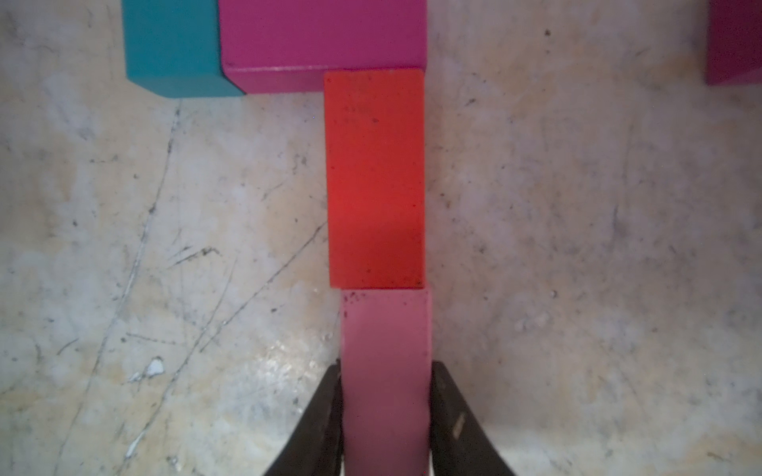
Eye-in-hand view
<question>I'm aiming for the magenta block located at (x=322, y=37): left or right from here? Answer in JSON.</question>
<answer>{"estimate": "left"}</answer>
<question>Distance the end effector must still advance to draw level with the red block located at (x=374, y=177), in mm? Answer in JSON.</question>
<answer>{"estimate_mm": 16}</answer>
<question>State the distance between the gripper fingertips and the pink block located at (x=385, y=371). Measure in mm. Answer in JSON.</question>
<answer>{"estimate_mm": 17}</answer>
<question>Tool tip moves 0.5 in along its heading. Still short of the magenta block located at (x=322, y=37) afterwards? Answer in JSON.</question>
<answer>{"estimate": true}</answer>
